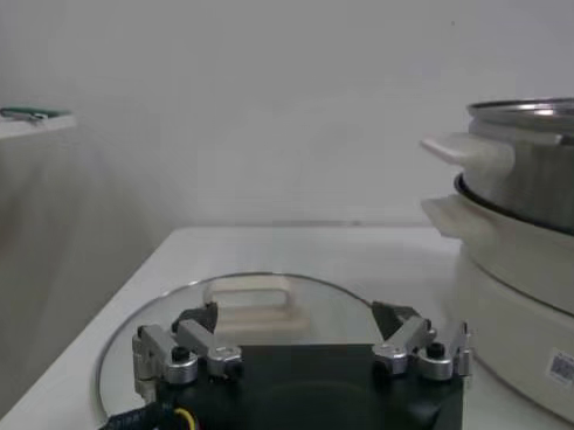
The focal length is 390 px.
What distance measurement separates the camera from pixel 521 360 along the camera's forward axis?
0.956 feet

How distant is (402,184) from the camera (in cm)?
66.6

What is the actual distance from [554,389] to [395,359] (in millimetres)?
196

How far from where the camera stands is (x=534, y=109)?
1.347 ft

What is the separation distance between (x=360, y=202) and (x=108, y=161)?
1.499 feet

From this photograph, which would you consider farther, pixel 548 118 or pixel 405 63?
pixel 405 63

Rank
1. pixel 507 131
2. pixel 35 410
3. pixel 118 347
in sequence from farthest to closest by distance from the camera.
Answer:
pixel 118 347
pixel 35 410
pixel 507 131

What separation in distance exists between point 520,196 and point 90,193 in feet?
2.237

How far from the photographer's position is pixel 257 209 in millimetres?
695

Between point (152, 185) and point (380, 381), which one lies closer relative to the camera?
point (380, 381)

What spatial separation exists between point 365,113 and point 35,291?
0.742 metres

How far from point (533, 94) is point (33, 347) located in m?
1.086

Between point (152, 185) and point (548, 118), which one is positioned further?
point (152, 185)

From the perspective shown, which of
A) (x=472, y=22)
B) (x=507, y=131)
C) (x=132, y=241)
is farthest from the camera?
(x=132, y=241)

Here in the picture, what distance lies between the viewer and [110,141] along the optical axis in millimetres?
668

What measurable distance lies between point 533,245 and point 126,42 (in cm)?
62.7

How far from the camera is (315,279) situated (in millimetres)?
497

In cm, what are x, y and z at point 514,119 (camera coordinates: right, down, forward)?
(15.7, -6.6, 26.8)

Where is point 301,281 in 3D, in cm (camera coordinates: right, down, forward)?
(1.8, 8.5, 49.7)

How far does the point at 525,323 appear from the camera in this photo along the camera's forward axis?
284mm

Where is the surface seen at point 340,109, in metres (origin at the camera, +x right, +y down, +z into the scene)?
(0.087, -0.172, 0.631)

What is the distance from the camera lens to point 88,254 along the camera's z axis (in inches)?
29.24

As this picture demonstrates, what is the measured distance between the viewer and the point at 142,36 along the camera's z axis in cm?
60.9
